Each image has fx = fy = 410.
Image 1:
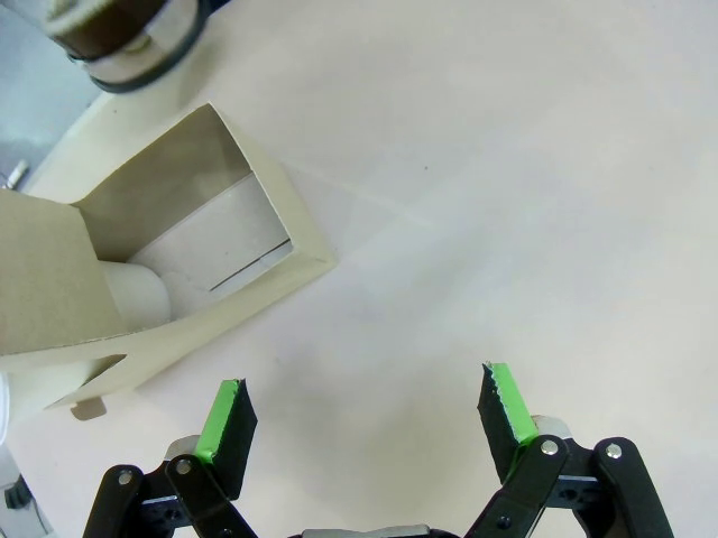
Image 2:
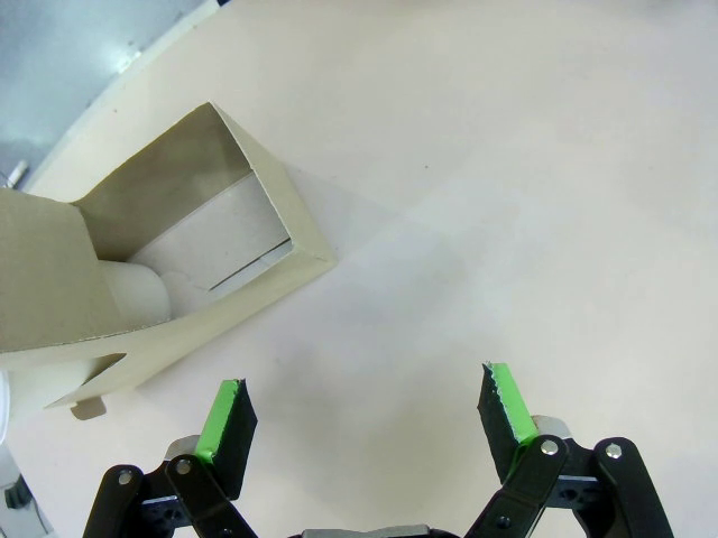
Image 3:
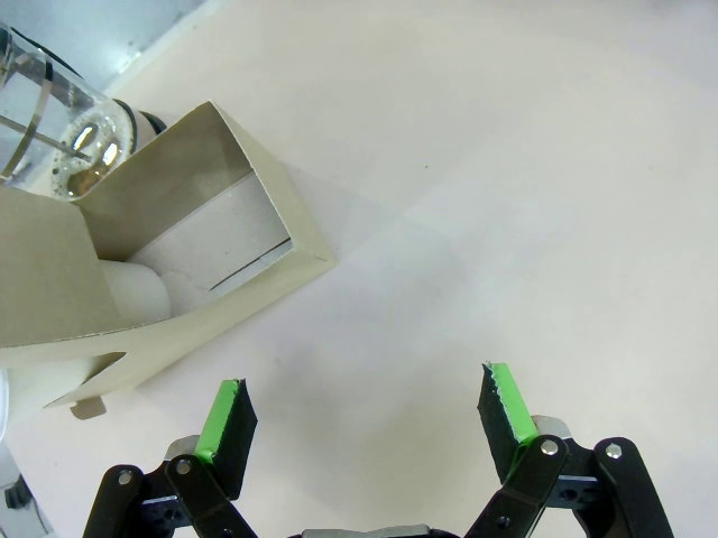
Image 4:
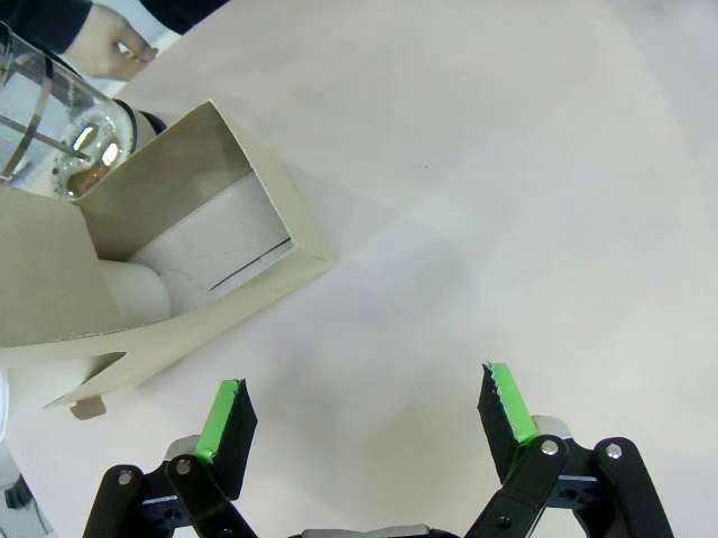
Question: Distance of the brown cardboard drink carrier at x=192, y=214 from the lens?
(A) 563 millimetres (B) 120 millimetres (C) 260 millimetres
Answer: (C)

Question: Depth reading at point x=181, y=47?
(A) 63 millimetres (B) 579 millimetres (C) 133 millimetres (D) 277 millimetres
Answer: (D)

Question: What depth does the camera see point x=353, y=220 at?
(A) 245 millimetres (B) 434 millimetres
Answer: (A)

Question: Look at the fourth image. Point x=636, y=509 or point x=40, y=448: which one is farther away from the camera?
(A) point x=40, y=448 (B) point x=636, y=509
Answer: (A)

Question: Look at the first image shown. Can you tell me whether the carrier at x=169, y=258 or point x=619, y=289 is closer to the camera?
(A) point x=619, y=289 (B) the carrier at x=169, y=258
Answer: (A)

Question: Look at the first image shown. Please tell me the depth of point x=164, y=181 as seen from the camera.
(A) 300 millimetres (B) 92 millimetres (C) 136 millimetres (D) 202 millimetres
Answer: (D)

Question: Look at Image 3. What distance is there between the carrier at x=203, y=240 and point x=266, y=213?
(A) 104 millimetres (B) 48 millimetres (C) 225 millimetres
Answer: (B)

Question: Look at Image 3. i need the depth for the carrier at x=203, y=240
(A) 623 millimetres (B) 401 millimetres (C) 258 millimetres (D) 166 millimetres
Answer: (C)

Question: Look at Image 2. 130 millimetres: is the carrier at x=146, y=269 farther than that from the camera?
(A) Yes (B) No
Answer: (A)

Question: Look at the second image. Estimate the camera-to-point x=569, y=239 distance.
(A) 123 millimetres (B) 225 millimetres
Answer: (B)

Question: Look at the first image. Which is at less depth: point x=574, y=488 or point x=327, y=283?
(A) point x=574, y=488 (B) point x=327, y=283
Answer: (A)

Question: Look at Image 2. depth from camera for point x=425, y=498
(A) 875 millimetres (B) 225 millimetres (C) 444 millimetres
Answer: (B)

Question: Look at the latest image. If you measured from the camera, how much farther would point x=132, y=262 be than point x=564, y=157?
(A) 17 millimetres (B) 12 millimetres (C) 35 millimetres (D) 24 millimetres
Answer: (C)

